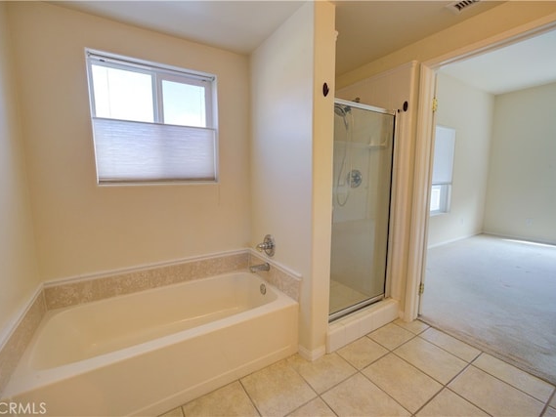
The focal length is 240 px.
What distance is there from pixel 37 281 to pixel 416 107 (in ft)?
9.93

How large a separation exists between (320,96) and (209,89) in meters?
1.12

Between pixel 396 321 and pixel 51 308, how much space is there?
2.67 metres

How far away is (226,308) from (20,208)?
5.28 feet

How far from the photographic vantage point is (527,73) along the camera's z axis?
3701 millimetres

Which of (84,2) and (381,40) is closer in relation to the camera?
(84,2)

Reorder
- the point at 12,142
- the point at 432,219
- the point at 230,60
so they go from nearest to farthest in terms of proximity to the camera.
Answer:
the point at 12,142, the point at 230,60, the point at 432,219

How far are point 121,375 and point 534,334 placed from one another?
2913 millimetres

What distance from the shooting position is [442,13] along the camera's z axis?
1.60m

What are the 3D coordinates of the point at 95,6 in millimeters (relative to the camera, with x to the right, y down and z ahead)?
(-1163, -1284, 1447)

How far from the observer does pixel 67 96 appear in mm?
1496

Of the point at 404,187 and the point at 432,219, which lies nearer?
the point at 404,187

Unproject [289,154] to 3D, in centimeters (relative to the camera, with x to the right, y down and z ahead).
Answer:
(8, -39, 170)

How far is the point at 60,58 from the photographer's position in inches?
57.5

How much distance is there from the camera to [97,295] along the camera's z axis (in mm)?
1689

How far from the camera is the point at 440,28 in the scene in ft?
5.83

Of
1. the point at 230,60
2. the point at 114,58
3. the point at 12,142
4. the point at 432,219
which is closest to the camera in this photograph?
the point at 12,142

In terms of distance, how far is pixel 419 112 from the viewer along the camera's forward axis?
195cm

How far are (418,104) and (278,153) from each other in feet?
3.97

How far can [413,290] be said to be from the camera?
6.92 feet

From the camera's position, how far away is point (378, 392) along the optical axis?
4.64 feet

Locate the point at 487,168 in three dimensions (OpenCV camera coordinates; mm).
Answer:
(4179, -807, 4946)

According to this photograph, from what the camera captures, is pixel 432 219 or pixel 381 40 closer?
pixel 381 40
